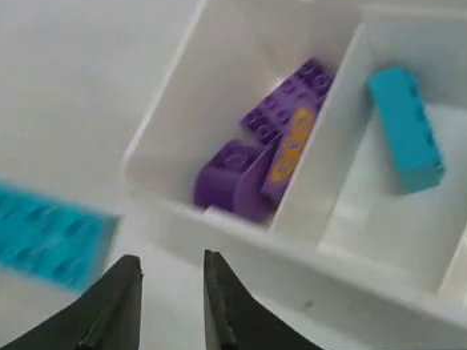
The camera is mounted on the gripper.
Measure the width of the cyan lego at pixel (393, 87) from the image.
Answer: 2.2 cm.
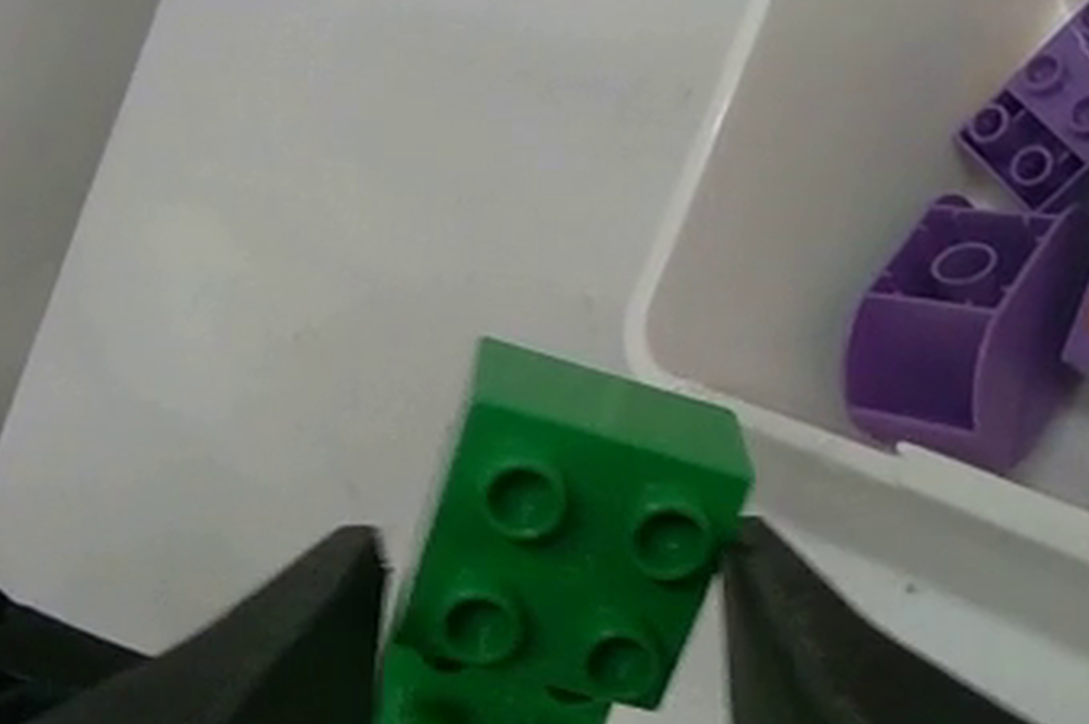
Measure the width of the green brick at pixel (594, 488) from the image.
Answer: 3.1 cm.
